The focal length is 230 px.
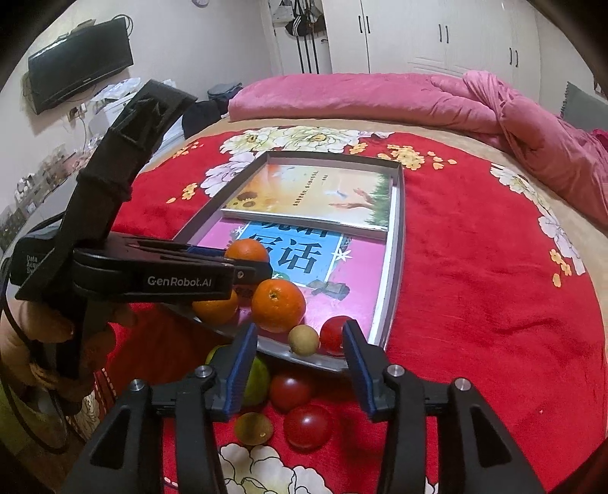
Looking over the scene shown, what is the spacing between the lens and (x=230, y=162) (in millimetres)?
404

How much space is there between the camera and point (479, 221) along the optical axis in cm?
22.6

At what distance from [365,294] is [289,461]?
0.148 metres

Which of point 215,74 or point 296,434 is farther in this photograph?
point 215,74

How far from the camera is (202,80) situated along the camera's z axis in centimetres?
157.0

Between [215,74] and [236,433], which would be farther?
[215,74]

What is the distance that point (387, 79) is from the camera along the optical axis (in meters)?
0.783

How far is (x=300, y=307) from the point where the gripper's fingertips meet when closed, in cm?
3.6

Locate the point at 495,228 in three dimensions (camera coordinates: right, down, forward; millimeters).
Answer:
(243, -47, 214)

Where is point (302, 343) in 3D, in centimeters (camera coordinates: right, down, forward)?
(0.1, 5.3, 15.2)

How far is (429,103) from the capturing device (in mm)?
471

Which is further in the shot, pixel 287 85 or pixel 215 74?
pixel 215 74

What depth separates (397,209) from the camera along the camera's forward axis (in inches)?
9.93

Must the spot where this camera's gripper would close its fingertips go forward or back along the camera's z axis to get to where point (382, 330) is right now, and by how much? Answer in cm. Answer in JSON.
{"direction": "forward", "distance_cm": 3.7}

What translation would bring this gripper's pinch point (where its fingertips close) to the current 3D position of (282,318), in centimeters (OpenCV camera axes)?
(-1.4, 0.0, 3.0)

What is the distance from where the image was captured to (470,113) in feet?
1.415

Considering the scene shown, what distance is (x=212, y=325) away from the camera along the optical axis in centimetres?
17.3

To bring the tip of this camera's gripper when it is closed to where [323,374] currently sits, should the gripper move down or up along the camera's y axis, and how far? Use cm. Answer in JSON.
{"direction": "down", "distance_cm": 4.2}

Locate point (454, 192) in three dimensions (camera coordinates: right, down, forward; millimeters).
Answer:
(218, -104, 267)

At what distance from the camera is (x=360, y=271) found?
0.699ft

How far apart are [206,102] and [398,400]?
6.167 feet

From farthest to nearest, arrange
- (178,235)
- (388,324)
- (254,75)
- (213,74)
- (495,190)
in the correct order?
1. (254,75)
2. (213,74)
3. (495,190)
4. (178,235)
5. (388,324)

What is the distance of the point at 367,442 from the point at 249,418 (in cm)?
8.1

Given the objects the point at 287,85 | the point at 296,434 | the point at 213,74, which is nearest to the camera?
the point at 296,434

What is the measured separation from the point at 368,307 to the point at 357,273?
0.038m

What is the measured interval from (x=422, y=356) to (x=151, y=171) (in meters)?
0.636

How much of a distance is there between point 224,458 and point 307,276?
0.564 feet
